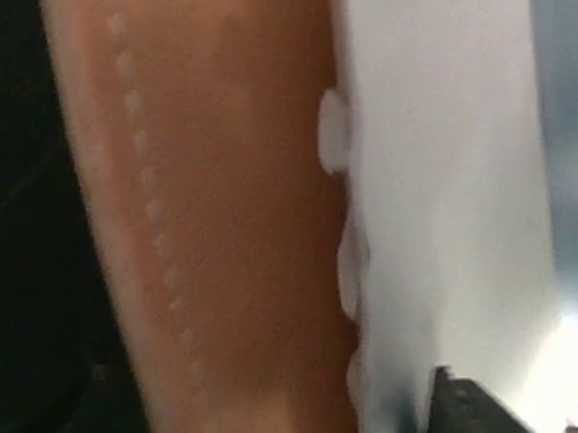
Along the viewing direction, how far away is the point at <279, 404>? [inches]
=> 3.3 in
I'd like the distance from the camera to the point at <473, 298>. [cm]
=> 10.2 cm
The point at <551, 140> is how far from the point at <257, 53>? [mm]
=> 56 mm
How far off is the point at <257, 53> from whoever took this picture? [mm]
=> 74 mm
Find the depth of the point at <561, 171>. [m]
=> 0.114 m
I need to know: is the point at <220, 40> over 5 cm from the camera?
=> Yes
